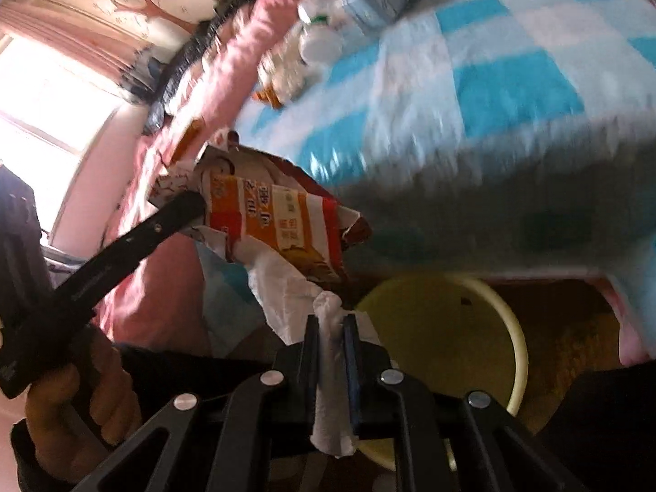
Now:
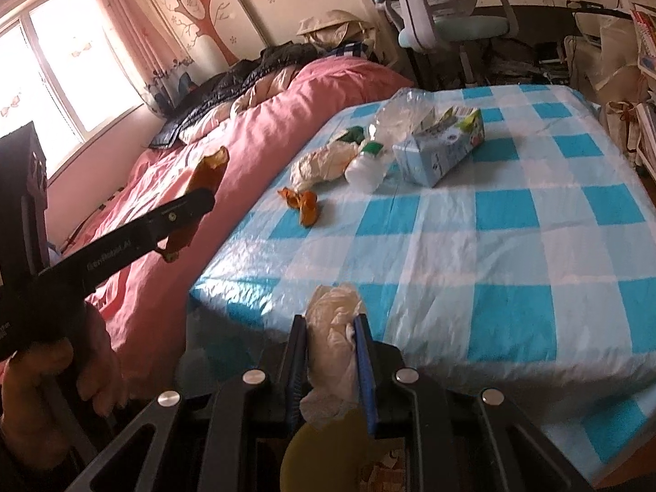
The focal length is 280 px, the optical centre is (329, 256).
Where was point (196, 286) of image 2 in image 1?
hidden
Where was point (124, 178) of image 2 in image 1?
[130, 171]
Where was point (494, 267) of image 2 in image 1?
[470, 51]
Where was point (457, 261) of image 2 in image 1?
[428, 61]
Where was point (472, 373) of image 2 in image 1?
[483, 159]
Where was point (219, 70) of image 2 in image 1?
[182, 41]
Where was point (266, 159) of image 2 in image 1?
[238, 82]
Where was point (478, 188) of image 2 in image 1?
[437, 8]
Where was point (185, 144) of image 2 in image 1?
[174, 115]
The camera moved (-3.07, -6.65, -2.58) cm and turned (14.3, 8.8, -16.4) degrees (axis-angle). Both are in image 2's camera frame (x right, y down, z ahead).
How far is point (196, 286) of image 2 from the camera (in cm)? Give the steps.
Match in image 1: hidden, so can't triangulate
Estimated depth ≈ 31.2 cm
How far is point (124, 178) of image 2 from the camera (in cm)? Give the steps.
Match in image 1: (130, 171)
Lens distortion: too large to triangulate
Estimated depth ≈ 117.7 cm
